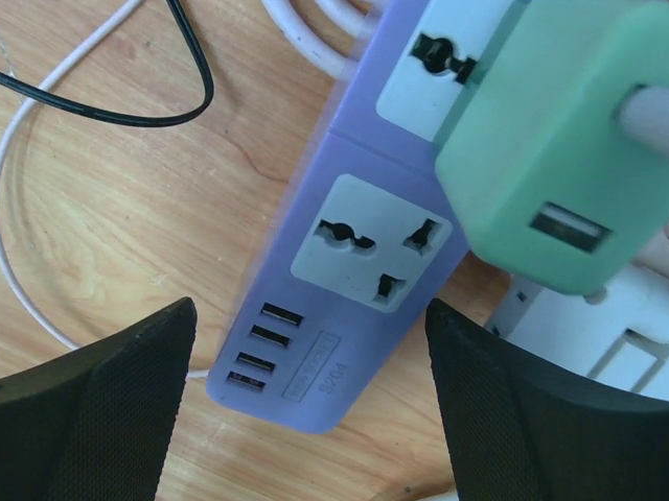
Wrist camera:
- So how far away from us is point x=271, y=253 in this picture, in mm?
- From the viewpoint of this photo, point x=271, y=253 is 123 millimeters away.
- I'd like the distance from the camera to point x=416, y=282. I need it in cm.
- From where the picture was taken, point x=416, y=282 is about 12.5 centimeters away.
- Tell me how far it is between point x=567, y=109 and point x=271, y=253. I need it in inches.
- The estimated distance from point x=271, y=253 to point x=567, y=109 is 3.2 inches.
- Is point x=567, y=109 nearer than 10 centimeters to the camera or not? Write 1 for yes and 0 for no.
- 1
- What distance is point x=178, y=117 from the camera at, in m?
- Point x=178, y=117 sits 0.150 meters from the camera.
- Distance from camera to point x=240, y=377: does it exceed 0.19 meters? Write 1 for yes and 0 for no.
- 0
